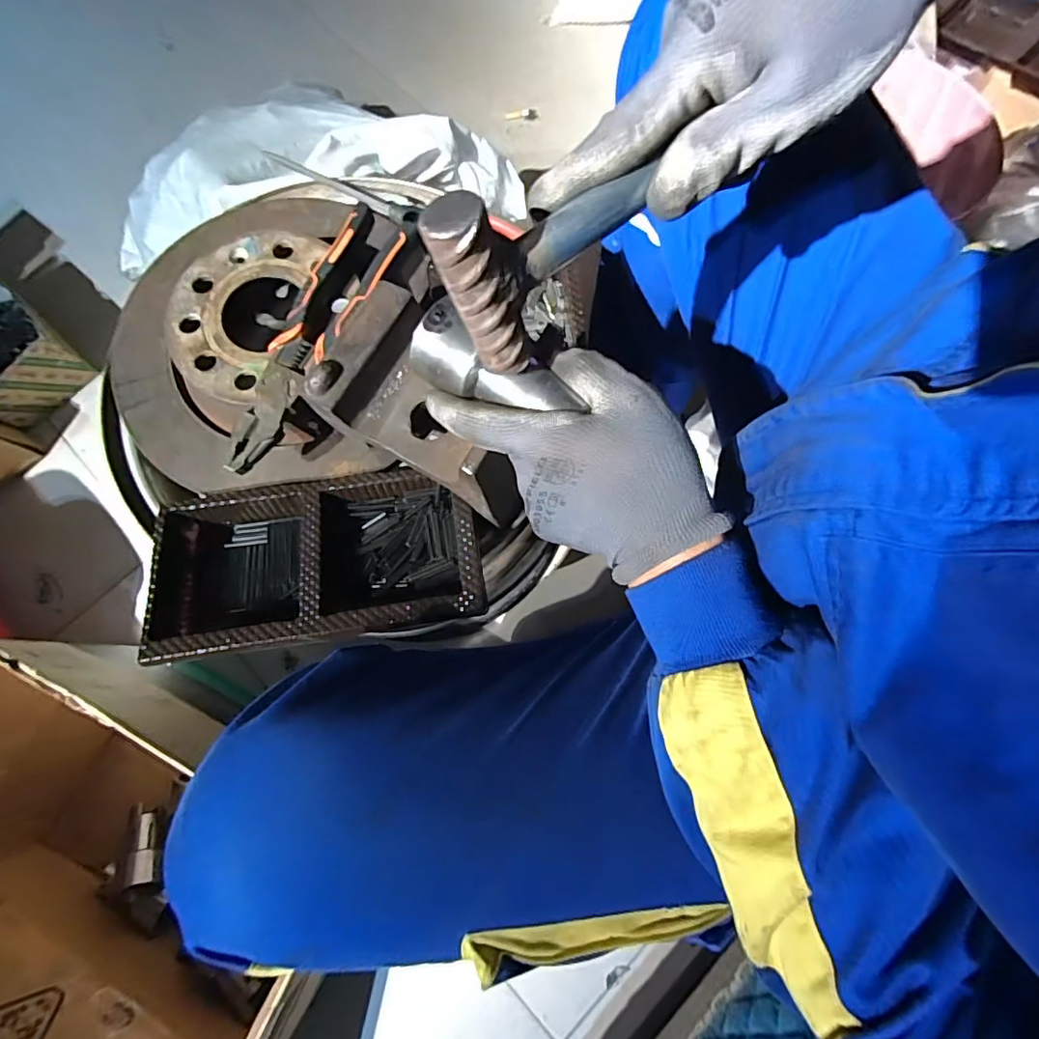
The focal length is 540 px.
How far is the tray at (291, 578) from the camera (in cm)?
38.1
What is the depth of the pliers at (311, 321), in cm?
39.1
